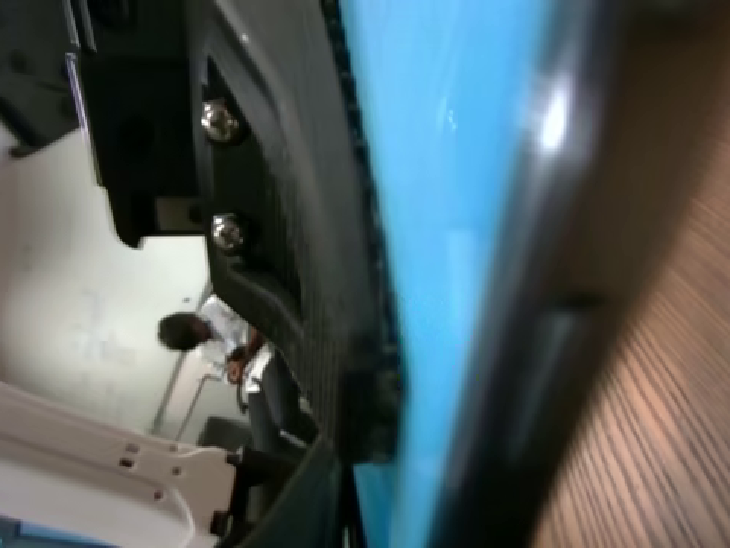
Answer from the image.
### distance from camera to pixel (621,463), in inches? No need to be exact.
10 in

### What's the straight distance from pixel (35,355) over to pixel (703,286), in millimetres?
3325 mm

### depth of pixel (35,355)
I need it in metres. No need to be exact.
2.85 m

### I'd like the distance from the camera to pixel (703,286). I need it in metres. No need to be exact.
0.23 m

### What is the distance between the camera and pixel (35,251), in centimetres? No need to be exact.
257 cm

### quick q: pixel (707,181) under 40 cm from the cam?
Yes

